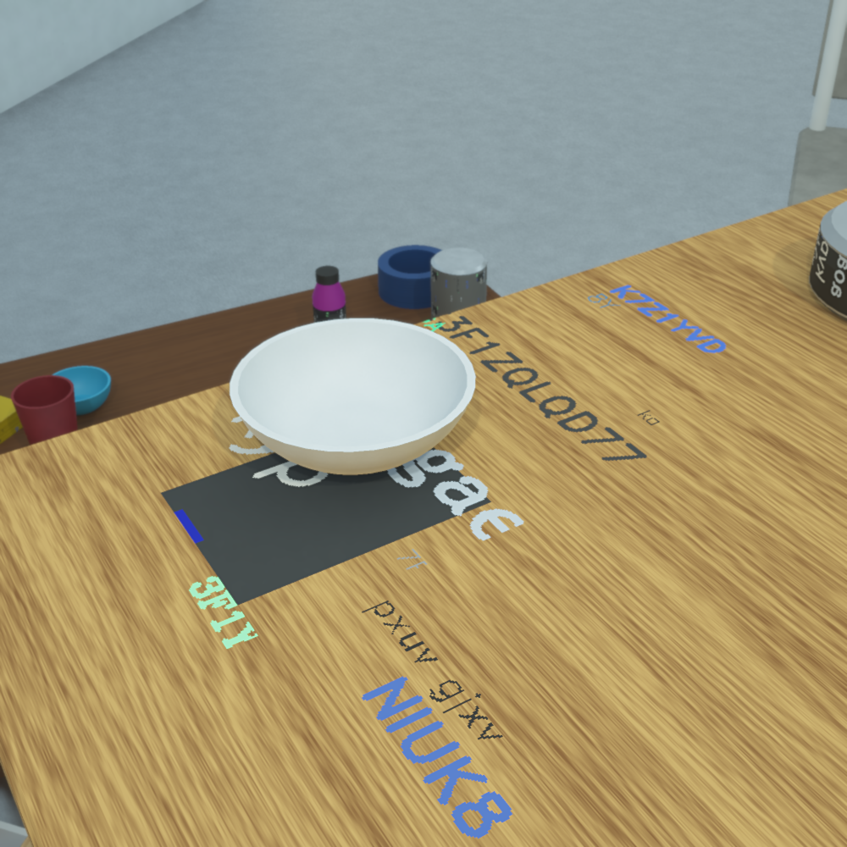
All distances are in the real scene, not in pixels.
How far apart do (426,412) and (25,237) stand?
8.398 ft

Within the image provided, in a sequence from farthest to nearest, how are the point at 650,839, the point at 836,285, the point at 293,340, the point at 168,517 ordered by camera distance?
1. the point at 836,285
2. the point at 293,340
3. the point at 168,517
4. the point at 650,839

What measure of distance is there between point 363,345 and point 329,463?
80 mm

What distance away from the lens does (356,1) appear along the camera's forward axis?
4509 millimetres

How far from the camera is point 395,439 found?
0.424 meters

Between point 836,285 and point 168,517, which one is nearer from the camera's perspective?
point 168,517

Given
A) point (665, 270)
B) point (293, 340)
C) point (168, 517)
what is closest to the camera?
point (168, 517)

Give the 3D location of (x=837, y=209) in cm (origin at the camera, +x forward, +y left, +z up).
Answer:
(51.5, -18.9, 9.7)

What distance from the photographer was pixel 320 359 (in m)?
0.450

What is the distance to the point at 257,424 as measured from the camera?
0.393m

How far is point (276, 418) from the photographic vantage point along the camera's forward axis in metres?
0.428

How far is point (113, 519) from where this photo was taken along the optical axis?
1.290 feet

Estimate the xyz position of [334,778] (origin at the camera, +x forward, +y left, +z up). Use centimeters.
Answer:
(30.3, 2.4, -9.5)

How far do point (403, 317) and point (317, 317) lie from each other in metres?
0.157

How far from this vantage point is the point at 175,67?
383.8 cm

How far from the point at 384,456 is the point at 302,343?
8.3cm

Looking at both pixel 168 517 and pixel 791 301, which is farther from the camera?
pixel 791 301

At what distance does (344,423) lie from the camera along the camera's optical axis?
17.05 inches

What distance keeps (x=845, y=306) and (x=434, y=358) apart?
0.623 ft

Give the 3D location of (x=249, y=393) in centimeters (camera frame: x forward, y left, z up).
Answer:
(42.2, 6.5, 1.1)

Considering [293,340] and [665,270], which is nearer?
[293,340]

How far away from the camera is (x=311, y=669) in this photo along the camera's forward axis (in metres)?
0.335

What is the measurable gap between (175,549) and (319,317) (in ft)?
3.605
